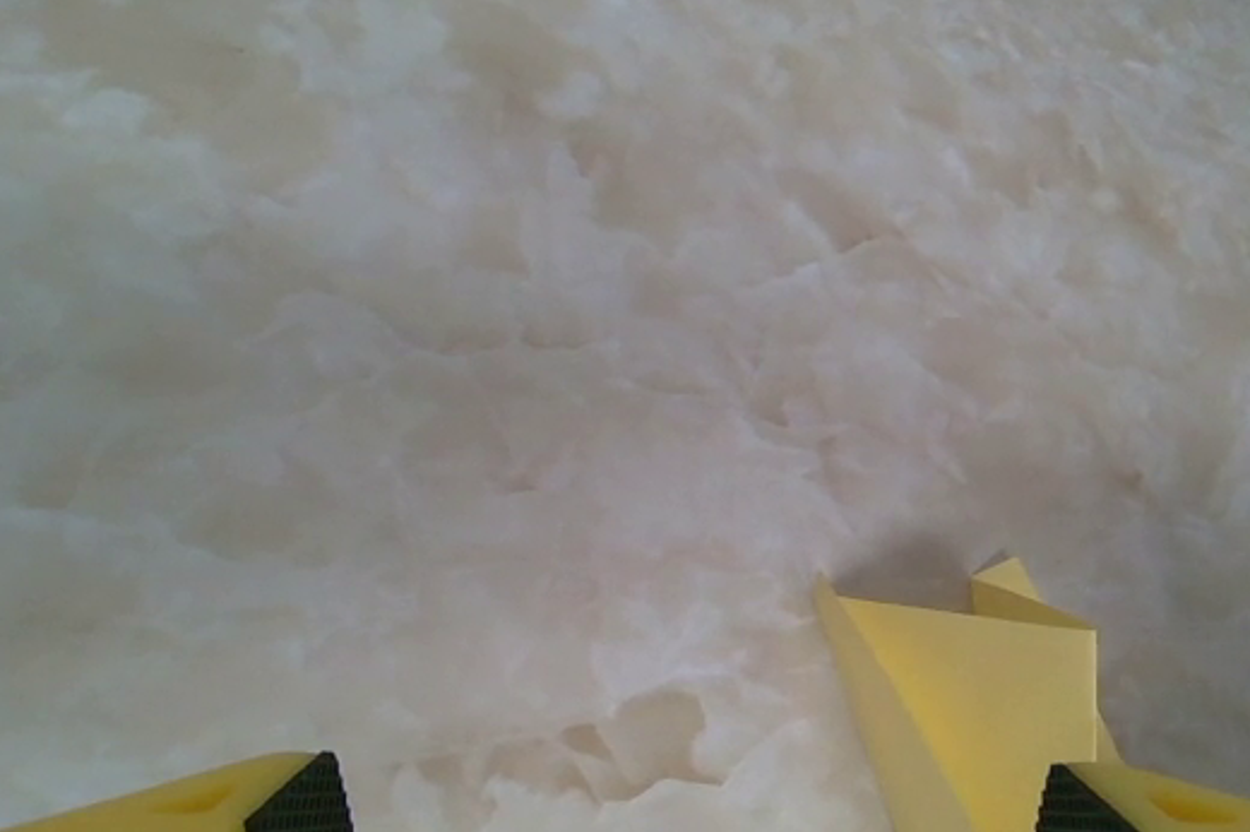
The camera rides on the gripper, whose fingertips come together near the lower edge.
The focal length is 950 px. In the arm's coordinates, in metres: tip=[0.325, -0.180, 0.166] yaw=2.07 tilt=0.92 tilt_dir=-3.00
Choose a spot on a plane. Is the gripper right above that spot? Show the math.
Plane: pixel (972, 753)
Spot straight below the gripper: (417, 825)
Gap right in the image ≈ 0.139 m
Gap up in the image ≈ 0.020 m
Image right, in the arm's axes = (cos(yaw), sin(yaw)) = (cos(2.07), sin(2.07)) = (-0.479, 0.878)
Image up, in the arm's axes = (-sin(yaw), cos(yaw)) = (-0.878, -0.479)
Move = gap right × image right + gap up × image up = 0.139 × (-0.479, 0.878) + 0.020 × (-0.878, -0.479) = (-0.084, 0.112) m
Goal = tip + move = (0.325, -0.180) + (-0.084, 0.112) = (0.241, -0.068) m
Distance to move = √((-0.084)² + 0.112²) = 0.140 m
Lined up (within 0.02 m)? 0.140 ≥ 0.02, so no
